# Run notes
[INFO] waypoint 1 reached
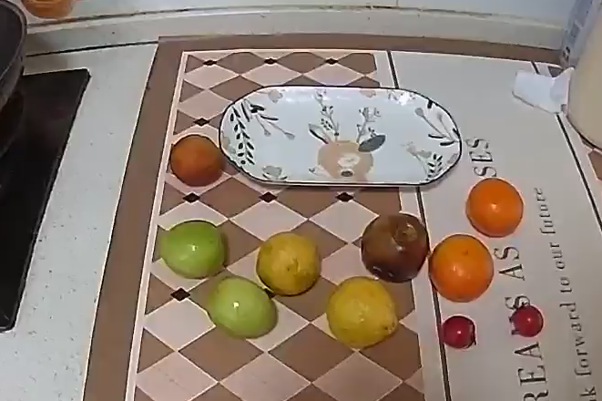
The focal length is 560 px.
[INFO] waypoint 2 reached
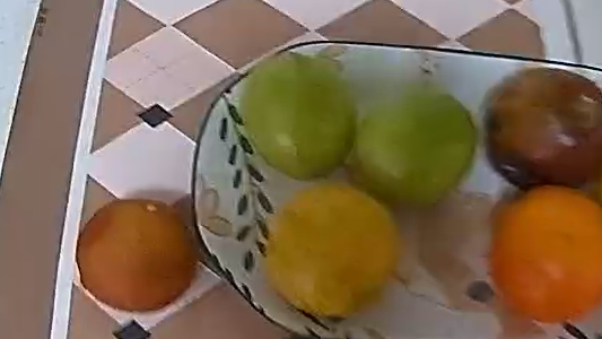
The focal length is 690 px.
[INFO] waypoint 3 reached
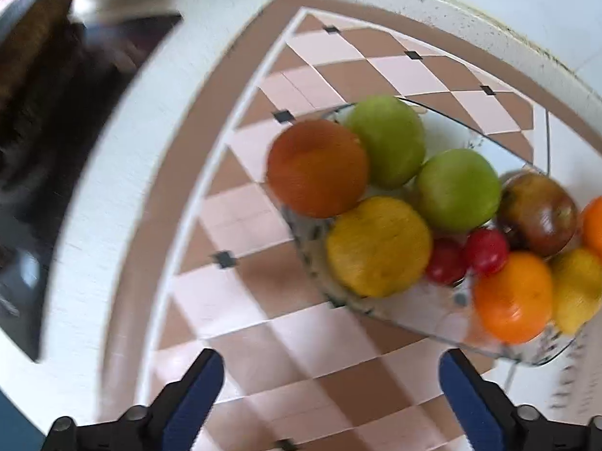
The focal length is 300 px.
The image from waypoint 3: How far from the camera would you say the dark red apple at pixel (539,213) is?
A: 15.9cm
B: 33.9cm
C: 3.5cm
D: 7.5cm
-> A
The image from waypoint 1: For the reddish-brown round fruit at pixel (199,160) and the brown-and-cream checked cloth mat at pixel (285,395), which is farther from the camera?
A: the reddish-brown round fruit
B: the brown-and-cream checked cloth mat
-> A
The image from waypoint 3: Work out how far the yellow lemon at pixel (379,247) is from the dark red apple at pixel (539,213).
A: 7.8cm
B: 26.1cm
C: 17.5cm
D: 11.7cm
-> D
